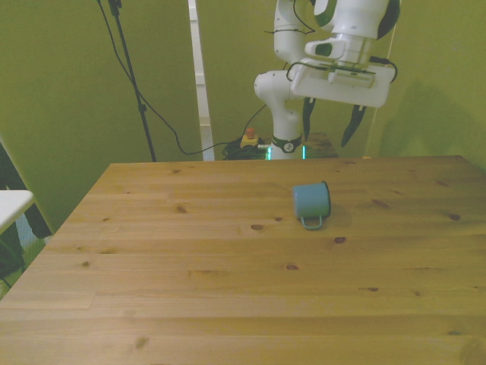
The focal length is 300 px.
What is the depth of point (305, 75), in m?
0.609
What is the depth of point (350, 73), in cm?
60.3
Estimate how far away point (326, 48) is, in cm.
57.0
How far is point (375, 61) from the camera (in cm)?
60.2
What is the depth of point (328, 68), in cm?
59.9
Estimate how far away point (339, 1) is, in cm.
56.1
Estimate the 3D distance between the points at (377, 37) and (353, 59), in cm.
15.2
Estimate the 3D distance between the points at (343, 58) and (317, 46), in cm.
5.4
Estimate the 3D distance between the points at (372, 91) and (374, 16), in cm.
13.9
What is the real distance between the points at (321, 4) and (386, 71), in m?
0.188
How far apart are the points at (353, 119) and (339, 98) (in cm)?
6.0
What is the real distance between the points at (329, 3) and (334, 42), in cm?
8.7
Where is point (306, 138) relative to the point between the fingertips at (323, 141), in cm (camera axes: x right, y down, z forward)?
-4.3, -0.5, -1.2
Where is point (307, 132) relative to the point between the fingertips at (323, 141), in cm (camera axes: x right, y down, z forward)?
-4.2, -1.8, -1.9
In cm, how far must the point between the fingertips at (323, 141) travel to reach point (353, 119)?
7.9
